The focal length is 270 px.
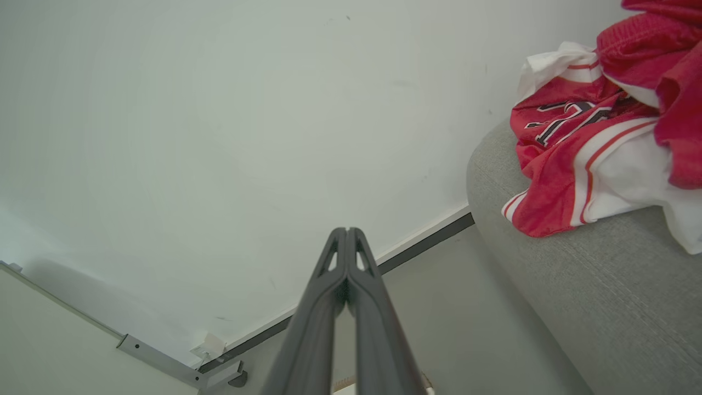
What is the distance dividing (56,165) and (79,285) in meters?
0.44

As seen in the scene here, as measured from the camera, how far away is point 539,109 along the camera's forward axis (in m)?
0.27

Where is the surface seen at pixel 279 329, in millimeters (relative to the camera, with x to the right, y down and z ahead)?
(-244, 393, 943)

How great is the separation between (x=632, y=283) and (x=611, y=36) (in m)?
0.18

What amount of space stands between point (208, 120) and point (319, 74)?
271 millimetres

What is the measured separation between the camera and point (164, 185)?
67.8 centimetres

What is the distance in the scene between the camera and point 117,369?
0.73 m

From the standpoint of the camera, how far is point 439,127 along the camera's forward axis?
2.004 ft

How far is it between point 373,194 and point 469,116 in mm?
287

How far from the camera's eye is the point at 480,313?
56.7 centimetres

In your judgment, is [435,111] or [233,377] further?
[233,377]

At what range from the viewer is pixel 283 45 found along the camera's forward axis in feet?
1.72

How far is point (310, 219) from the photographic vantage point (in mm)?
734

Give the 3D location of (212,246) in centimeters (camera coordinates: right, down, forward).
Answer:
(-39.6, 7.9, 77.4)

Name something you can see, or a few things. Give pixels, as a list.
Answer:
- plain red garment [669,66]

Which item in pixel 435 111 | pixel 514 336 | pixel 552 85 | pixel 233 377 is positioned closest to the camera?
pixel 552 85

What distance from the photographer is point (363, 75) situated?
0.55 metres

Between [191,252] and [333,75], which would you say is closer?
[333,75]
